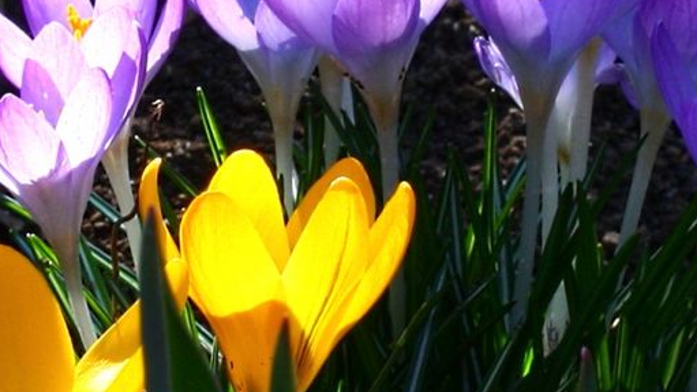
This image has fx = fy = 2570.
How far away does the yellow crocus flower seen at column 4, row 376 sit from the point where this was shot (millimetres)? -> 402
